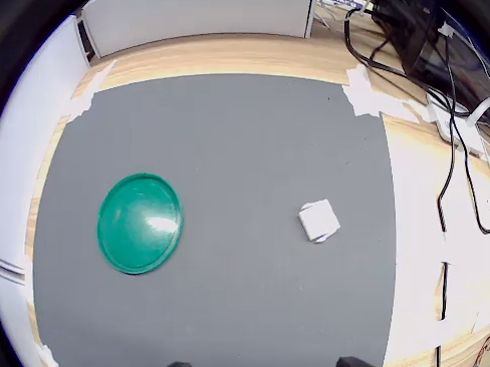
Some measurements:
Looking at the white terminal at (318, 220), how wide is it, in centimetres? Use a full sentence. From the image, the width of the white terminal at (318, 220) is estimated at 2.6 cm.
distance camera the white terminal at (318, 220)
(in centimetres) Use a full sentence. The white terminal at (318, 220) lies at roughly 21.2 cm from the camera.
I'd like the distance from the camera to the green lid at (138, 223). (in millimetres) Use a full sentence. Measured from the camera, the green lid at (138, 223) is 219 mm away.
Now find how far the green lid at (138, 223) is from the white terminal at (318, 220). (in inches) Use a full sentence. From the white terminal at (318, 220) to the green lid at (138, 223) it is 5.7 in.
